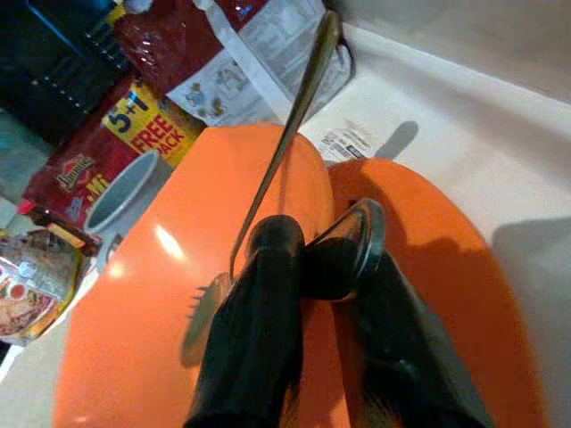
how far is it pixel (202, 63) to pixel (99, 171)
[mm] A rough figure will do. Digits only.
153
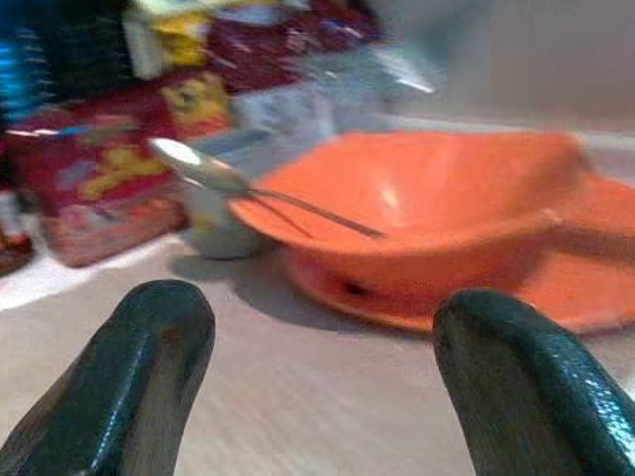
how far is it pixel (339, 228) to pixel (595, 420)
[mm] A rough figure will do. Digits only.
285
